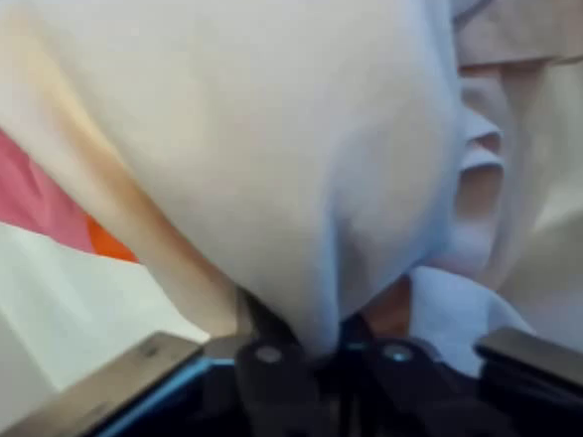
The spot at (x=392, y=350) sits 131 millimetres from the camera.
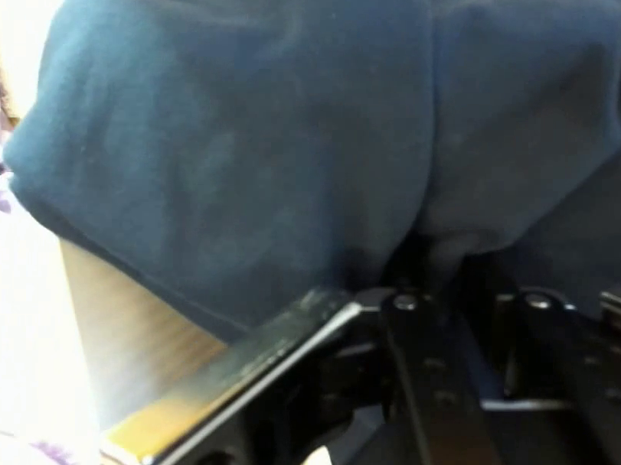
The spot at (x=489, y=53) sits 133 millimetres from the camera.
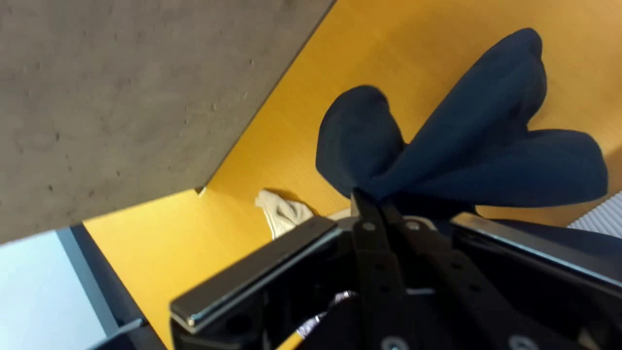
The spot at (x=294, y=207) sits 703 millimetres from the camera.
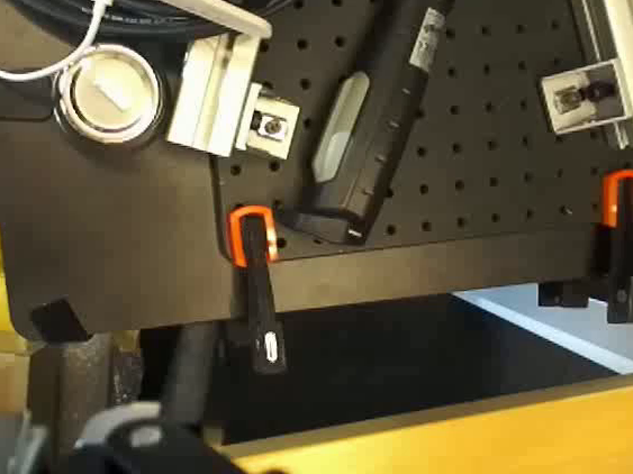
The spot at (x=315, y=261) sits 538 millimetres from the camera.
